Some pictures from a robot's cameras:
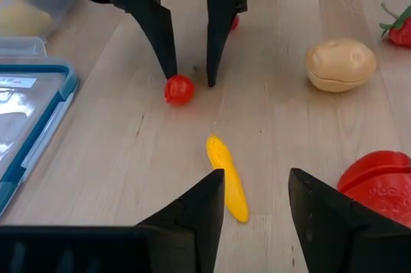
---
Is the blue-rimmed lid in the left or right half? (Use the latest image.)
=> Left
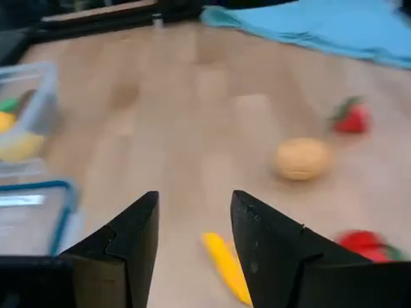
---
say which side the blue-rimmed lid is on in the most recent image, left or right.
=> Left
